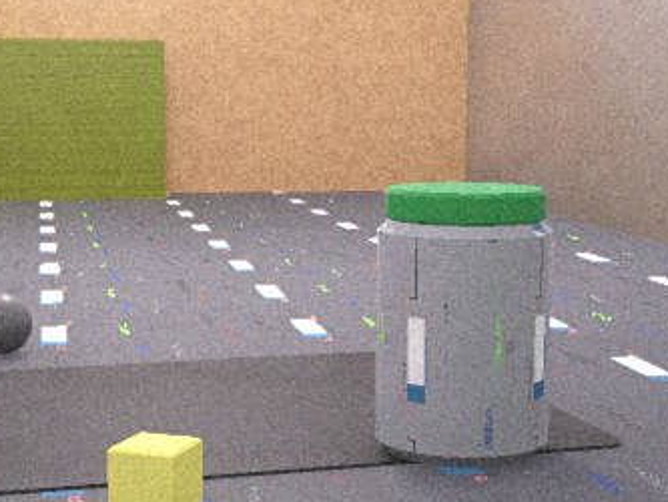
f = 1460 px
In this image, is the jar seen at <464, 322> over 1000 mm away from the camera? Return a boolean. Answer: False
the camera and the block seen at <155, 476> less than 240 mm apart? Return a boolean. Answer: False
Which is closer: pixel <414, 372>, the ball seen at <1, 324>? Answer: Pixel <414, 372>
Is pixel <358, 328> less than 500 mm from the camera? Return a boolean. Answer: False
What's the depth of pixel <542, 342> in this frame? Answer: 673 mm
